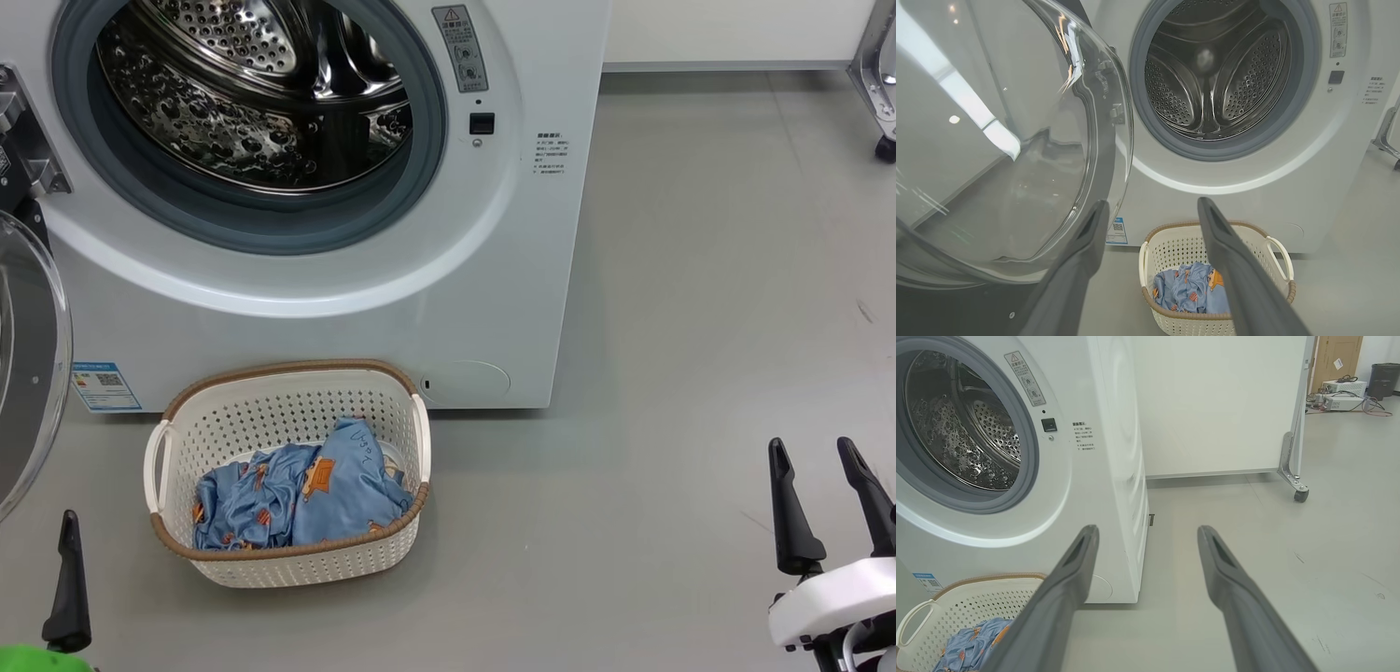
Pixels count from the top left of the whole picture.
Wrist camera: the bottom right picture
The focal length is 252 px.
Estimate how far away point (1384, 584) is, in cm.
60.1
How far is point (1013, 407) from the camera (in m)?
0.407
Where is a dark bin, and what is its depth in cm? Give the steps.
Position in the image: (1382, 376)
Opposite edges: (1370, 373), (1395, 384)
Apparent size = sqrt((1395 - 1370)**2 + (384 - 373)**2) = 27 px
True size ~ 24.1 cm
Depth = focal length * true size / apparent size = 252 * 24.1 / 27 = 224.9 cm
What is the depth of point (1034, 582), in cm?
59.3
